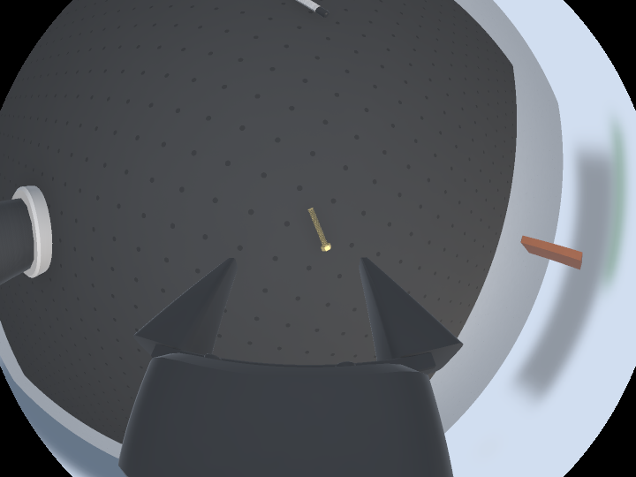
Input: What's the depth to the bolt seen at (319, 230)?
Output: Roughly 14.4 cm
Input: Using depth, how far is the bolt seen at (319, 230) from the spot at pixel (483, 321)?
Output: Roughly 240.0 cm
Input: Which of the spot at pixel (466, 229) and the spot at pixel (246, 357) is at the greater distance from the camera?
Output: The spot at pixel (466, 229)
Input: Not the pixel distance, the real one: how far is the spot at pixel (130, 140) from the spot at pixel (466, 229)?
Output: Roughly 31.4 cm
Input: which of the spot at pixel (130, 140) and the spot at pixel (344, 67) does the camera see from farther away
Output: The spot at pixel (344, 67)
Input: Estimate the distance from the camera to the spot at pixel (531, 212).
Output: Roughly 156.6 cm
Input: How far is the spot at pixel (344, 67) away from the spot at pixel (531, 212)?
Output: Roughly 284.3 cm
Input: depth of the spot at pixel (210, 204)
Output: Roughly 12.6 cm
